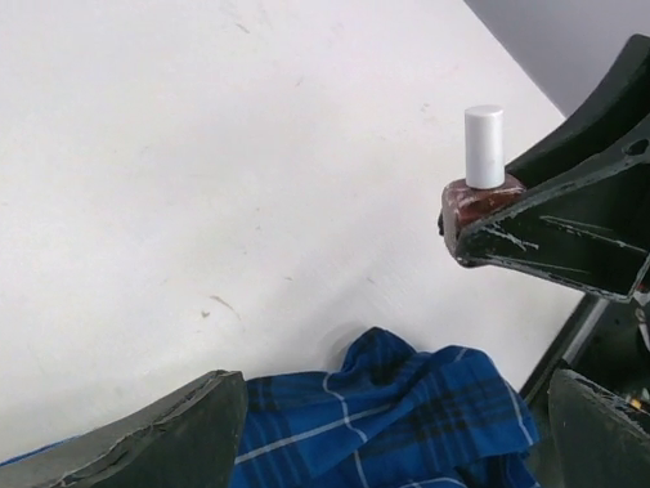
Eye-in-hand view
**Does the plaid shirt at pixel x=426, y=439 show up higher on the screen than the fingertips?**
no

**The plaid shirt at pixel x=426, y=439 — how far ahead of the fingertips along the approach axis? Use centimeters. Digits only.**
10.2

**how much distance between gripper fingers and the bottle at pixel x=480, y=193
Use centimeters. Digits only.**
11.2

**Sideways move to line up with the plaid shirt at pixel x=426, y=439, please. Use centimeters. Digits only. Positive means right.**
2.0

